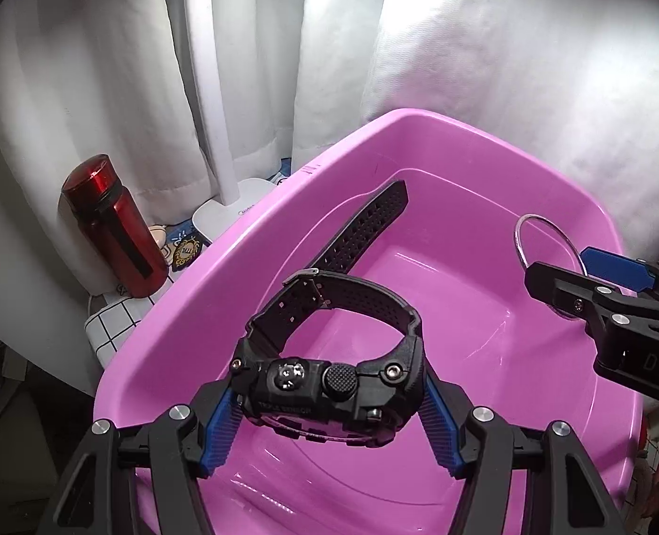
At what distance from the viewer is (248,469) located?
0.697ft

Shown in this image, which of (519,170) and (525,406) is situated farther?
(519,170)

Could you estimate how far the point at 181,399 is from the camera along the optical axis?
127 millimetres

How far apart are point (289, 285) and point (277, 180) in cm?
37.8

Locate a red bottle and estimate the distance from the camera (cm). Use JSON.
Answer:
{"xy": [112, 227], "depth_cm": 23.7}

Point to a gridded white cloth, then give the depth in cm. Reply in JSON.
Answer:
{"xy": [110, 320], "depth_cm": 28.8}

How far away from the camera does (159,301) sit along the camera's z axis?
0.113 metres

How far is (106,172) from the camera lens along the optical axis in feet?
0.696

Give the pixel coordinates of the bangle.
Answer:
[526,222]

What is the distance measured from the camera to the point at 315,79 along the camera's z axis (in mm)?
314

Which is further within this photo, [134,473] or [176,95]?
[176,95]

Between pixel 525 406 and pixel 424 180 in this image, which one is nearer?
pixel 525 406

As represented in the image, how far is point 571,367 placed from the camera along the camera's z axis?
15.9cm

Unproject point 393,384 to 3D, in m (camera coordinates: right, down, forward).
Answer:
(0.018, 0.034, 0.077)

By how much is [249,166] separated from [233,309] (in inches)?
12.97

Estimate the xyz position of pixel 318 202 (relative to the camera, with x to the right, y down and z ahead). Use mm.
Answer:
(-7, -42, 186)

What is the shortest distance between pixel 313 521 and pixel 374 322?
0.716 ft

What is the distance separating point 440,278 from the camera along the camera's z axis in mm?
347

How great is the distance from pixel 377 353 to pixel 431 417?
0.210 m

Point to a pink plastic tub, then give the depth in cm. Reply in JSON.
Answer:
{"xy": [430, 123], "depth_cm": 24.9}

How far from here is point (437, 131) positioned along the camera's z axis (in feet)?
0.828

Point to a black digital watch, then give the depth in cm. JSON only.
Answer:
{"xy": [331, 381], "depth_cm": 7.7}
